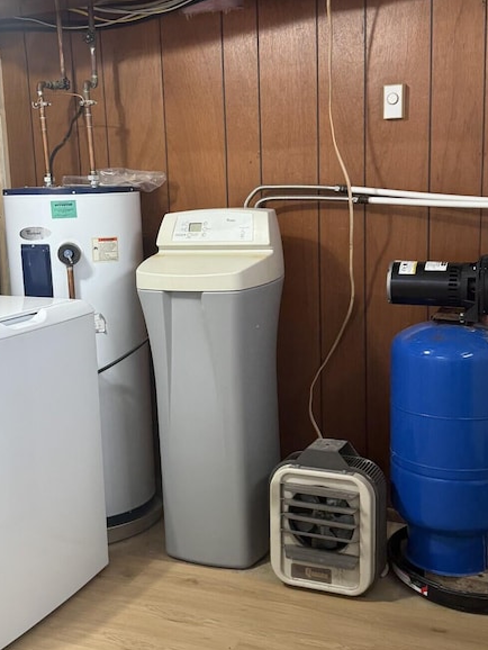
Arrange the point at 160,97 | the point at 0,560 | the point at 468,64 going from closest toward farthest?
the point at 0,560, the point at 468,64, the point at 160,97

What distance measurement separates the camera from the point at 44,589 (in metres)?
2.20

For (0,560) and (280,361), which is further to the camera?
(280,361)

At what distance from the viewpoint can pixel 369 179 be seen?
2.60 meters

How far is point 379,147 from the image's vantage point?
8.42 feet

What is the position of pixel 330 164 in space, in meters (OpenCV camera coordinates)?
(0.30, -0.56, 2.64)

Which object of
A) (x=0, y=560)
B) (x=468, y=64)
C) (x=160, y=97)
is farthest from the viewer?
(x=160, y=97)

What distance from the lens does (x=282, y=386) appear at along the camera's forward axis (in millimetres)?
2844

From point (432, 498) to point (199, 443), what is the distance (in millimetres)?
728

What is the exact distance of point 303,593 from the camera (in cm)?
233

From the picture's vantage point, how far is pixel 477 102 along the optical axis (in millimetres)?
2423

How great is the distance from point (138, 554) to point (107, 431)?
0.44m

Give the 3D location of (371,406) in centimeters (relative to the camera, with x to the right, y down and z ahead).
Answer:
(46, 29, 273)

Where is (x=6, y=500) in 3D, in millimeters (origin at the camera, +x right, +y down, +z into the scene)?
(-646, 478, 2049)

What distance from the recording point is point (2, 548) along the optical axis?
2.05 meters

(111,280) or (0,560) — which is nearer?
(0,560)

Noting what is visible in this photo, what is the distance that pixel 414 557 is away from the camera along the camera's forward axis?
233cm

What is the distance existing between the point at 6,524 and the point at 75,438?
1.13ft

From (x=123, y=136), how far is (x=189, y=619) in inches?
69.9

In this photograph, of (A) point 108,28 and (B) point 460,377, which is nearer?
(B) point 460,377

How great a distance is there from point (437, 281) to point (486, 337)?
21 cm

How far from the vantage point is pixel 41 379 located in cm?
214

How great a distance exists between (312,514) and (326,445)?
21 centimetres
